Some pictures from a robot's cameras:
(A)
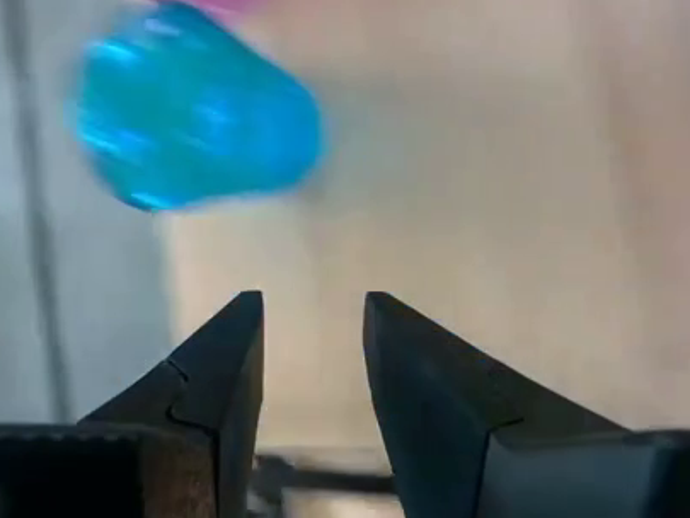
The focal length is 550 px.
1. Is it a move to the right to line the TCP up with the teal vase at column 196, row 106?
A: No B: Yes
A
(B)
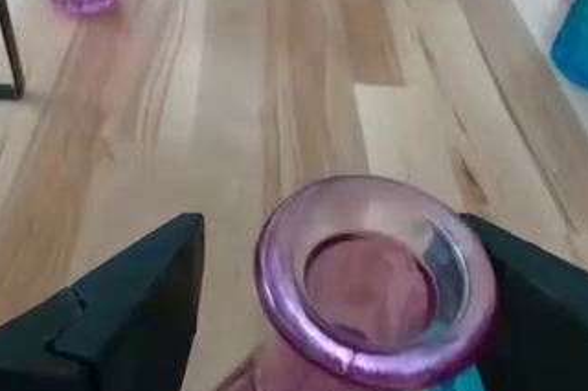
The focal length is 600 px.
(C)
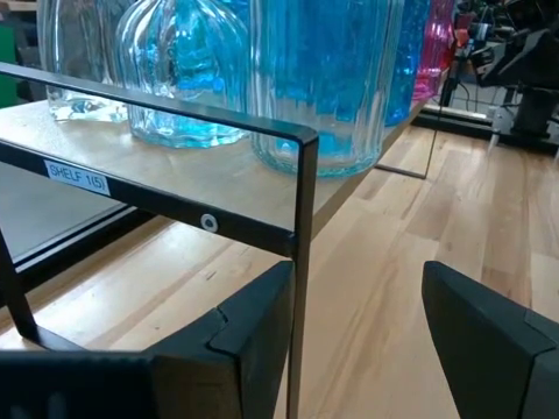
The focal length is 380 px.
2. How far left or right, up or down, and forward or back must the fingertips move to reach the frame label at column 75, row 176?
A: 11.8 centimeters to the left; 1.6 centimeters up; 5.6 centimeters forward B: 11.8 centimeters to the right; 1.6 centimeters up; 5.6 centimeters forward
A
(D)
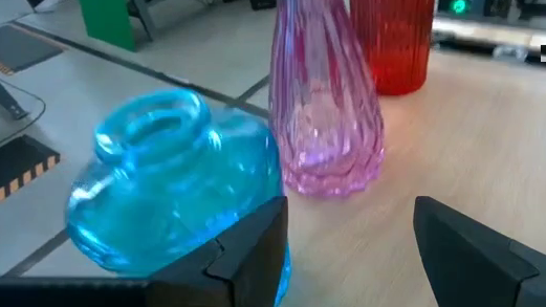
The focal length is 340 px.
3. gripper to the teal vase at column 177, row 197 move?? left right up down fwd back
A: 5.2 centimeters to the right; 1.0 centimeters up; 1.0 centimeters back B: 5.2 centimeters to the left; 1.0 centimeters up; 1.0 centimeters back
B
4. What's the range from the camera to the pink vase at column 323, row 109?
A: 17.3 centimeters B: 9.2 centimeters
A
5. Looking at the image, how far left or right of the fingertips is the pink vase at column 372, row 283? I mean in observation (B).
0.4 centimeters to the right.
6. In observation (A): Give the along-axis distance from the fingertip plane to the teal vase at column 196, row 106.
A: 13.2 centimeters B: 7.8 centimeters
B
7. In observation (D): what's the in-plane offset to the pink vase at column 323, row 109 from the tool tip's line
1.1 centimeters to the left; 1.7 centimeters up.
